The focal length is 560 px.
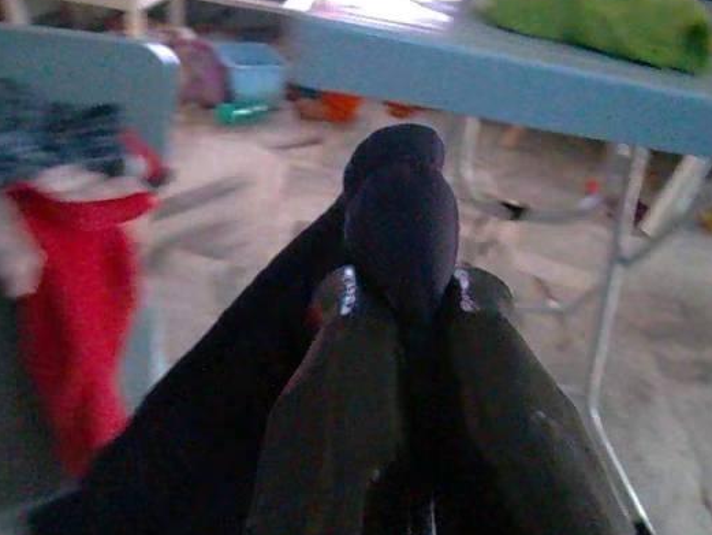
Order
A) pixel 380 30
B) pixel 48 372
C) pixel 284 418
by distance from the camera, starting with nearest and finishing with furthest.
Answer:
pixel 284 418 < pixel 380 30 < pixel 48 372

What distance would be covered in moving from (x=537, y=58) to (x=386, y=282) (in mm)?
319

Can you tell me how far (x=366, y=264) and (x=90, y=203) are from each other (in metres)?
0.396

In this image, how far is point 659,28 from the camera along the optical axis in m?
0.375

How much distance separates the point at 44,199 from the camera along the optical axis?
0.387 m

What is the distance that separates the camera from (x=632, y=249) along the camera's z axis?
90.2 cm

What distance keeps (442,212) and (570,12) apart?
378 mm

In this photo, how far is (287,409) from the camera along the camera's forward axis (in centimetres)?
6.3

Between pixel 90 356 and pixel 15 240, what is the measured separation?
100mm

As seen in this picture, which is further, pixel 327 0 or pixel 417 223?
pixel 327 0

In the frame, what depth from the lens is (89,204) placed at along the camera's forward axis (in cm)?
41.7

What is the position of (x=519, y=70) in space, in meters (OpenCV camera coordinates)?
(0.101, -0.121, 0.338)

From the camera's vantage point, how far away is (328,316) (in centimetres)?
7.5

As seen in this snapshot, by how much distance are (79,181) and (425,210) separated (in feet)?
1.390

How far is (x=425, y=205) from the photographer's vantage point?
0.083m

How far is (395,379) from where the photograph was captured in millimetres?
66

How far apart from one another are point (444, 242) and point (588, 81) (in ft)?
1.022

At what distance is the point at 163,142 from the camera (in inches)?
24.93

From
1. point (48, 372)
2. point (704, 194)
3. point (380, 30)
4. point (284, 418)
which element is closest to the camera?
point (284, 418)

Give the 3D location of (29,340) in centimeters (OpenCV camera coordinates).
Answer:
(-23.2, 5.2, 40.0)

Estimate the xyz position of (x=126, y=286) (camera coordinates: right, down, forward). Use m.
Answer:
(-0.190, 0.016, 0.464)

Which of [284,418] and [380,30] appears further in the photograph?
[380,30]

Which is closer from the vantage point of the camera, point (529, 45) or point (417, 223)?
point (417, 223)
